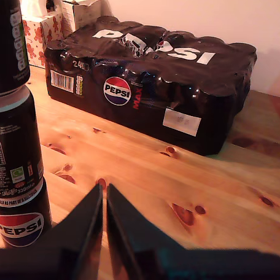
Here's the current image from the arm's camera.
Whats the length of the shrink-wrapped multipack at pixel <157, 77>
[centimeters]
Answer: 39.4 centimeters
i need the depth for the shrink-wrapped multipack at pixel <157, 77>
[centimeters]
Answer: 47.7 centimeters
